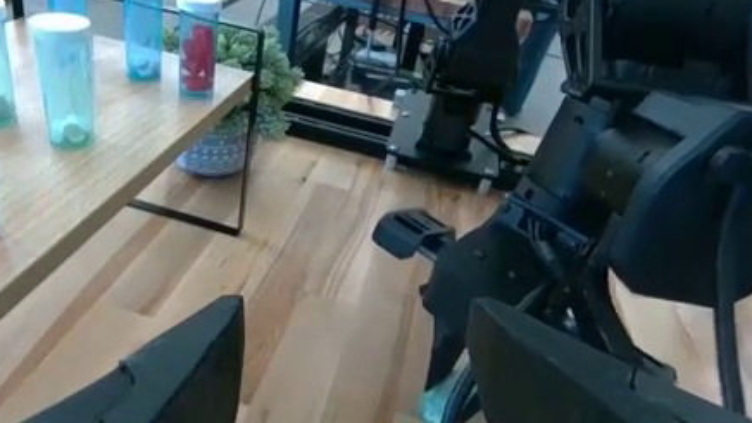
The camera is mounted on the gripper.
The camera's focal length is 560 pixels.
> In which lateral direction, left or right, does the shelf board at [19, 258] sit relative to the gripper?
Left, I think.
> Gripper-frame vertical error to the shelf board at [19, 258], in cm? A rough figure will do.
Shift 3 centimeters down.
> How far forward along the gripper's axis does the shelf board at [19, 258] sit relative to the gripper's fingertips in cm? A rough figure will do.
The shelf board at [19, 258]: 10 centimeters.
